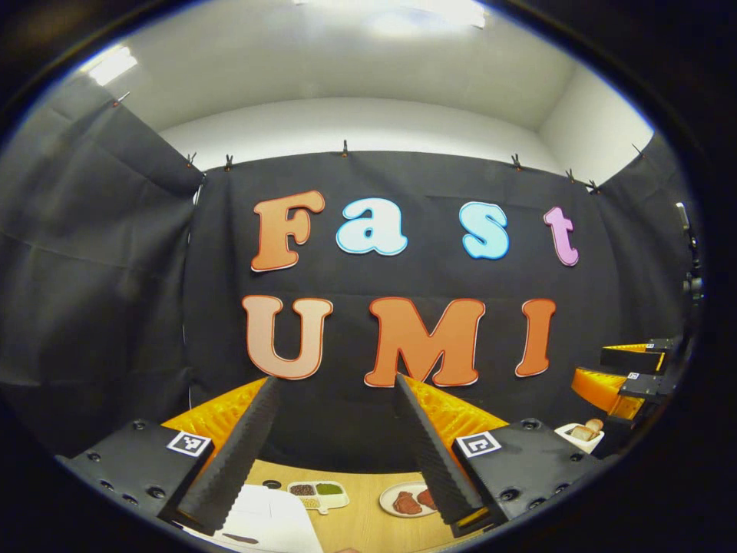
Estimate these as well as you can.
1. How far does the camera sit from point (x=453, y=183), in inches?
33.2
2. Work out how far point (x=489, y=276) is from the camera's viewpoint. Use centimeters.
72.2
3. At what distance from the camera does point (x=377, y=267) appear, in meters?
0.774
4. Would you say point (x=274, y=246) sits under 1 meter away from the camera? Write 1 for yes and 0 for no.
1
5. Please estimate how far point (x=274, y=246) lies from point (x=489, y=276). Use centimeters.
75.5
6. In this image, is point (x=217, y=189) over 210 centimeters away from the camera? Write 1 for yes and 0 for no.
0
